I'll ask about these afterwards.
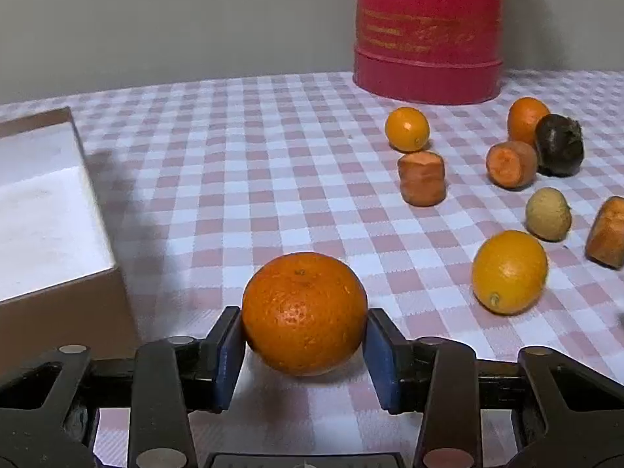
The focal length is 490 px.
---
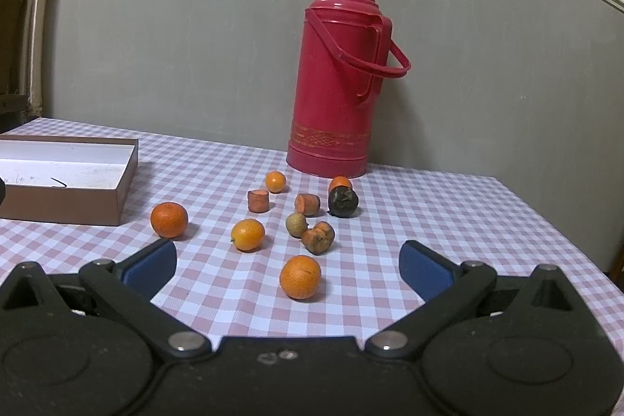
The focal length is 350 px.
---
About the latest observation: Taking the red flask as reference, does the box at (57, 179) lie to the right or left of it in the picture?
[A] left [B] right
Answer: A
